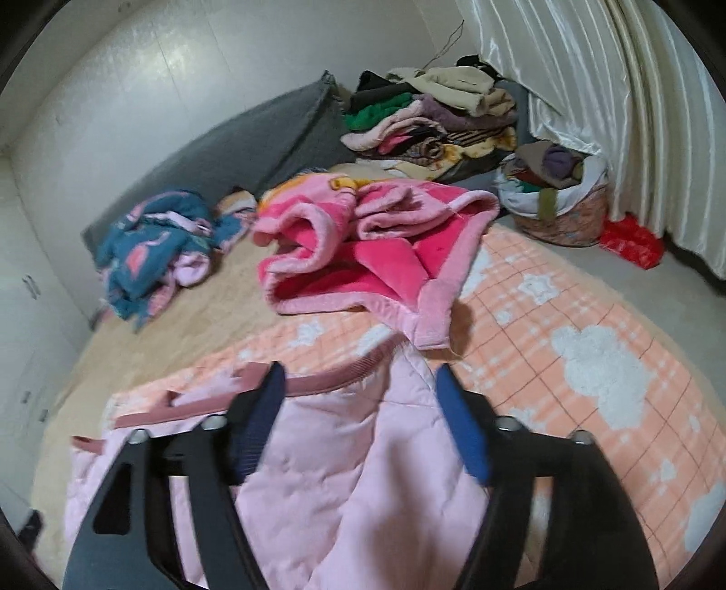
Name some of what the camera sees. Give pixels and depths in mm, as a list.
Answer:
- bright pink fleece blanket (377,254): 413 mm

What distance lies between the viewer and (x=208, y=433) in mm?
62

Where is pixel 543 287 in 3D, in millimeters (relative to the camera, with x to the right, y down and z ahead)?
(245, -13, 318)

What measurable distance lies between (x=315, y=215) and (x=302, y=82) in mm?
1684

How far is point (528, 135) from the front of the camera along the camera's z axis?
107.6cm

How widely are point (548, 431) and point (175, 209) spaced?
4.641 ft

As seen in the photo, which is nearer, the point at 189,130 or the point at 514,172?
the point at 514,172

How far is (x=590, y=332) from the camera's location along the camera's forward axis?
23.5 centimetres

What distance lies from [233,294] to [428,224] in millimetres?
499

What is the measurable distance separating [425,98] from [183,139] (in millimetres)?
1590

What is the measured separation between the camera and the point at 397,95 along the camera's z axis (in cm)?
116.2

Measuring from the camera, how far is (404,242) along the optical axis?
408 millimetres

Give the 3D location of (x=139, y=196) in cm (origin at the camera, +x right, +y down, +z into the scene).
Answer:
(-151.0, -68.5, 134.3)

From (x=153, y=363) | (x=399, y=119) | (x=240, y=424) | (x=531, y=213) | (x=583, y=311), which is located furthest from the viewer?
(x=399, y=119)

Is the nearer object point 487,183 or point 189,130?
point 487,183

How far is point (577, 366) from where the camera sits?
219mm

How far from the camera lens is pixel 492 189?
1.159 meters

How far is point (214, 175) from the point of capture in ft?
4.735
